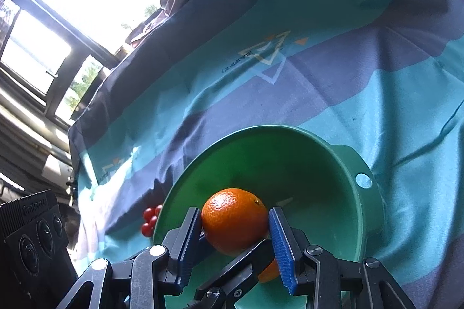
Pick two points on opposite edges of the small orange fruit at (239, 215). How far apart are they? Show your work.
Actual size ≈ 3.9 cm
Opposite edges: (205, 237), (261, 202)
Size in pixels = sqrt((261 - 205)^2 + (237 - 202)^2) = 66 px
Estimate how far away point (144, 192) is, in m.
0.356
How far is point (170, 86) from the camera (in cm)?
52.2
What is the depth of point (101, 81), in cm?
108.8
